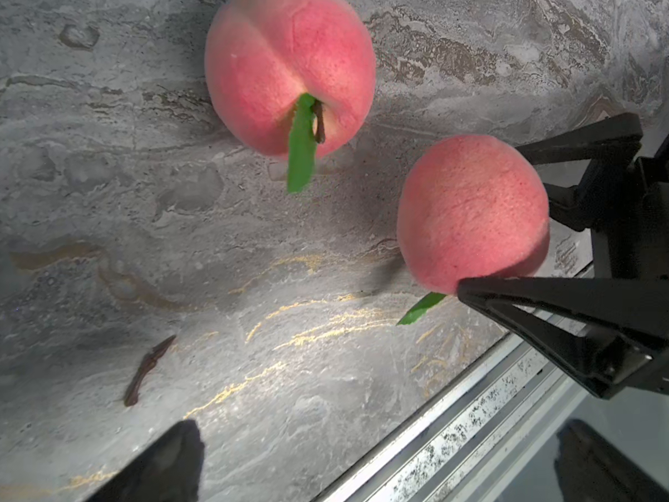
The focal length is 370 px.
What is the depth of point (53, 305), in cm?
16.0
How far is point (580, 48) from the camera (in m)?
0.34
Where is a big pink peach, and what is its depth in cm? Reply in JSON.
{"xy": [288, 42], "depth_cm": 14.3}
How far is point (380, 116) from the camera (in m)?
0.24
